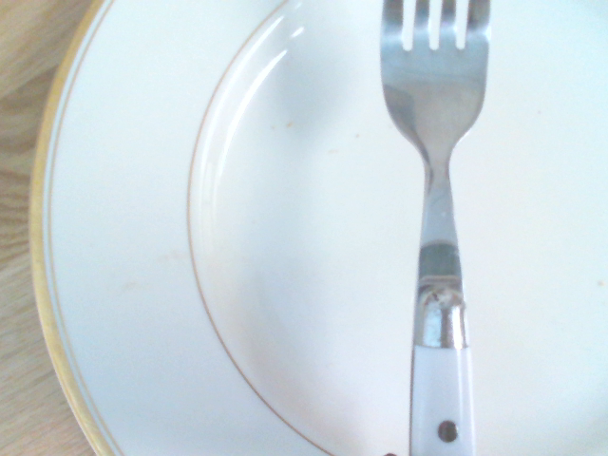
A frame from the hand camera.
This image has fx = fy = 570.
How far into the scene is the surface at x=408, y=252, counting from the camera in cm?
Approximately 18.4 cm.
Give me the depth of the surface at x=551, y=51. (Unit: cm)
Approximately 19.3 cm.
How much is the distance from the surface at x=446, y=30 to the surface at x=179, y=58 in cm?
Approximately 7.9 cm.
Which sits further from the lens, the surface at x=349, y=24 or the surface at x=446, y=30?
The surface at x=349, y=24.
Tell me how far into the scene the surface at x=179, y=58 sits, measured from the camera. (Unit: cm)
Approximately 17.5 cm.
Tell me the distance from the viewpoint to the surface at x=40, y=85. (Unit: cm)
Approximately 19.6 cm.
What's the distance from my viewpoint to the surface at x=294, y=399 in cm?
Approximately 17.6 cm.
